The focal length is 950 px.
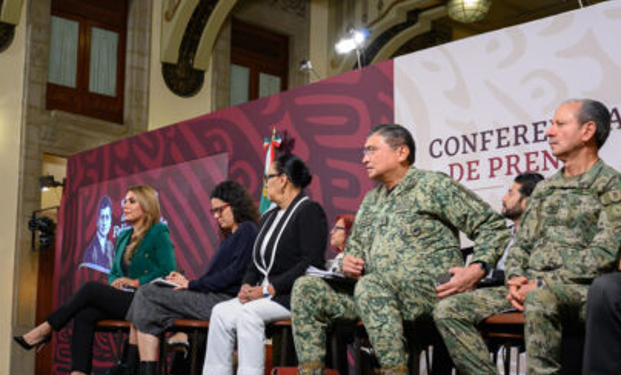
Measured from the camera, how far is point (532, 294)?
253 centimetres

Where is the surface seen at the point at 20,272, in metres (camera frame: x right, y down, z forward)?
(-2.96, 0.87, 9.57)

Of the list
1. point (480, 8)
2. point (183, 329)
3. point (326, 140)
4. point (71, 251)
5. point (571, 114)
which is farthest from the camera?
point (480, 8)

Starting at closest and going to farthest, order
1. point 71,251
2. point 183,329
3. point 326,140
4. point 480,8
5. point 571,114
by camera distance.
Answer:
point 571,114 → point 183,329 → point 326,140 → point 71,251 → point 480,8

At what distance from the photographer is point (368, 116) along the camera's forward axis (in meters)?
6.07

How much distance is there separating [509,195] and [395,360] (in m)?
1.66

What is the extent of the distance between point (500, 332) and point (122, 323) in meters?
2.17

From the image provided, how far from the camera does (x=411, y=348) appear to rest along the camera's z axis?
3.17 metres

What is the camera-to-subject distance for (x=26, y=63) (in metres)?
9.80

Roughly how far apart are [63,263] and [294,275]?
6026 millimetres

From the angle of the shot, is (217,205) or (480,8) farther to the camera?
(480,8)

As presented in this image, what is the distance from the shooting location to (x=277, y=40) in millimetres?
12046

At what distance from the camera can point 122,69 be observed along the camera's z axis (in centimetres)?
1067

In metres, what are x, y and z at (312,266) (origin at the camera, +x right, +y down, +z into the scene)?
(0.01, 0.31, 3.66)

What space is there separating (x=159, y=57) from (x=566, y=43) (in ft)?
21.8

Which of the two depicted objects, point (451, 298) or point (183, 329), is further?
point (183, 329)

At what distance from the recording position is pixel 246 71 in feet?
38.3

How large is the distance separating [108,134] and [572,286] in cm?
831

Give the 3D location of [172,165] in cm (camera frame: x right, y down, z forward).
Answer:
(-117, -19, 802)

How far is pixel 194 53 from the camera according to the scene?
36.1 feet

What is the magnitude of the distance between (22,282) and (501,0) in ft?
22.1

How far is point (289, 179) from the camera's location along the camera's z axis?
377 cm

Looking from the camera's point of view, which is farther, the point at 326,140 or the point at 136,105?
the point at 136,105
